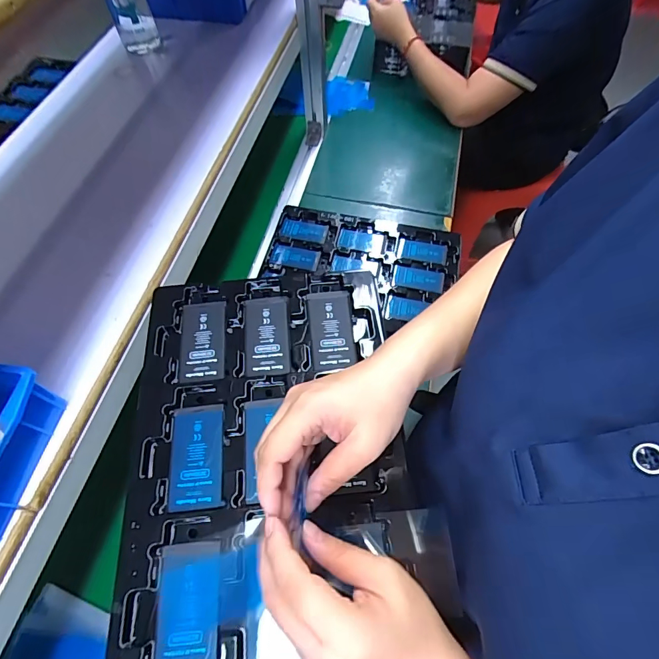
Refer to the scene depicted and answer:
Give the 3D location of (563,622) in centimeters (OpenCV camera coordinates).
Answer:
(9.9, 12.3, 16.9)

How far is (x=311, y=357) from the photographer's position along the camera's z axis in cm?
37.8

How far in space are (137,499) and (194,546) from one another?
2.32 inches

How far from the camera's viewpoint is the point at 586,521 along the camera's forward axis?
17.2cm

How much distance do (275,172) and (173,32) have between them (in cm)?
28.2

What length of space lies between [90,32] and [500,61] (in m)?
0.788

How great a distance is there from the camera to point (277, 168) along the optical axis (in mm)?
833

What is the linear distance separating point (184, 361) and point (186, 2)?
25.70 inches

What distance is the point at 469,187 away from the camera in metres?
1.081

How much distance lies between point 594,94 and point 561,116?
0.084m

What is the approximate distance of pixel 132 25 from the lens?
613mm

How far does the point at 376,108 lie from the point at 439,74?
14.9cm

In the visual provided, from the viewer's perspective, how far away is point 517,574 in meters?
0.189

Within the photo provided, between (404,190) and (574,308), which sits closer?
(574,308)

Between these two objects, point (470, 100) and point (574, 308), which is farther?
point (470, 100)

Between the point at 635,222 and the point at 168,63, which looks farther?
the point at 168,63

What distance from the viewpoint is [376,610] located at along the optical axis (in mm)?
225

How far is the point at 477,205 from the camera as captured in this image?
1.151 metres

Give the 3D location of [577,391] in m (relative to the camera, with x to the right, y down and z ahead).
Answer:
(0.120, 0.030, 0.193)

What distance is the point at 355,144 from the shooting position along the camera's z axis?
871 millimetres

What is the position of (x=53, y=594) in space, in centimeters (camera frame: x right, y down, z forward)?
(-33.5, 32.2, 48.6)

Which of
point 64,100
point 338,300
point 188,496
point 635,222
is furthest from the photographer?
point 64,100

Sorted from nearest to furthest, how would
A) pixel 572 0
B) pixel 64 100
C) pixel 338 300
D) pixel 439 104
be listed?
pixel 338 300 < pixel 64 100 < pixel 572 0 < pixel 439 104
